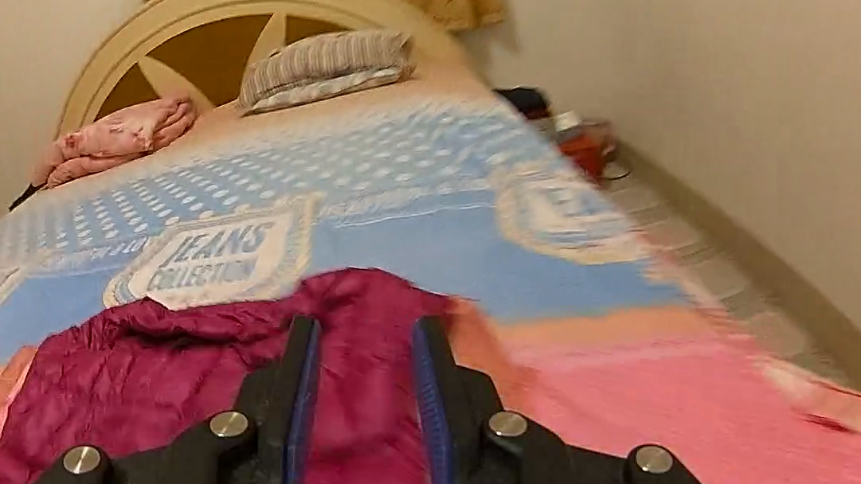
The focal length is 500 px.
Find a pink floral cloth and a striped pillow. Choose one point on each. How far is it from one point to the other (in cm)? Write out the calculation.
Pink floral cloth: at (133, 131), depth ≈ 139.7 cm
Striped pillow: at (332, 63), depth ≈ 150.6 cm
Offset in the image plane ≈ 65.0 cm
Depth offset = 150.6 - 139.7 = 10.9 cm
Distance = √(offset in the image plane² + depth offset²) = √(65.0² + 10.9²) = 65.9 cm
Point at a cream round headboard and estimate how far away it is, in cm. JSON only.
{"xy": [195, 41], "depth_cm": 173.0}
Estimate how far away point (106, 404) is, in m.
0.390
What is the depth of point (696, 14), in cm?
108.9
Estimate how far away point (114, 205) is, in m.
1.031
